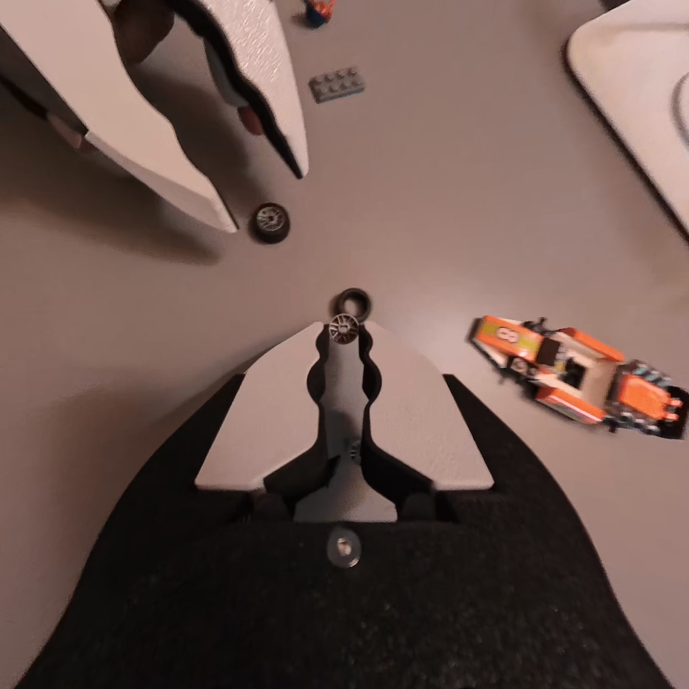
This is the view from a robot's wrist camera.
Q1. So how far away from us is the spot at <158, 104> in this picture in inches?
A1. 7 inches

Q2. So how far away from us is the spot at <669, 299> in this picture in inches?
A2. 8 inches

Q3. So how far away from us is the spot at <411, 97> in this picture in inches?
A3. 8 inches

Q4. So how far away from us is the spot at <196, 317> in this picture in inches?
A4. 6 inches

Q5. So how far away from us is the spot at <169, 347> in this picture in inches?
A5. 6 inches

Q6. So how far away from us is the spot at <293, 483> in this picture in inches?
A6. 3 inches

Q7. Next, the distance between the spot at <158, 104> and the spot at <169, 347>. [inches]
A7. 6 inches

Q8. What depth does the camera see the spot at <119, 153> at in inches?
A8. 4 inches

